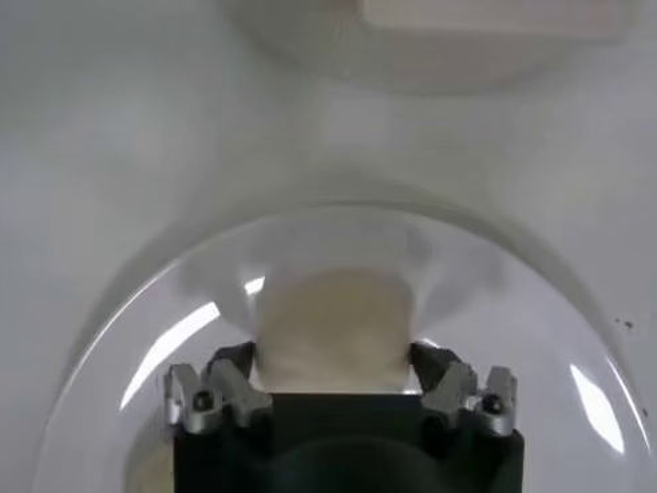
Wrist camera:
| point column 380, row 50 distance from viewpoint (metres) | 0.262 |
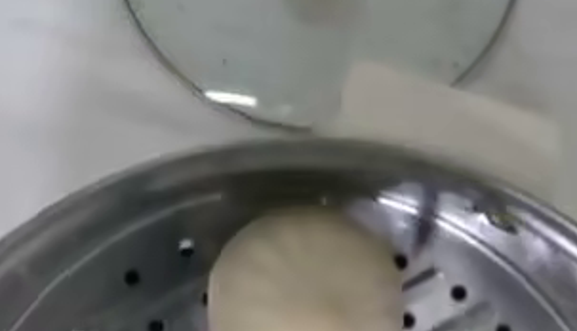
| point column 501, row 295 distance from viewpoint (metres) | 0.248 |
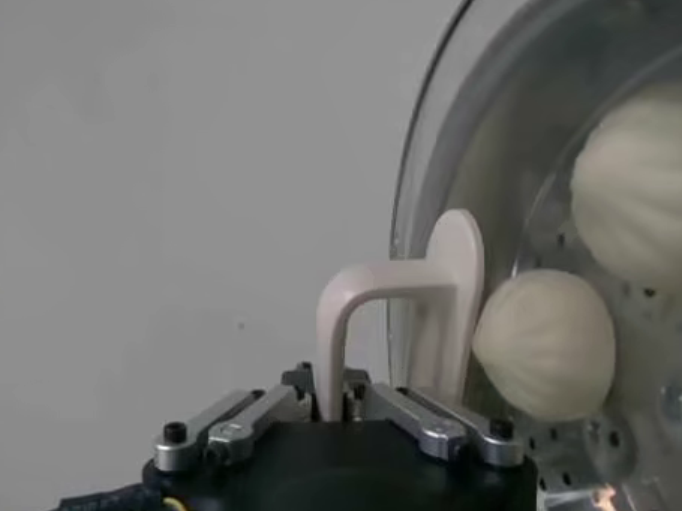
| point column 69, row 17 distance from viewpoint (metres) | 0.387 |
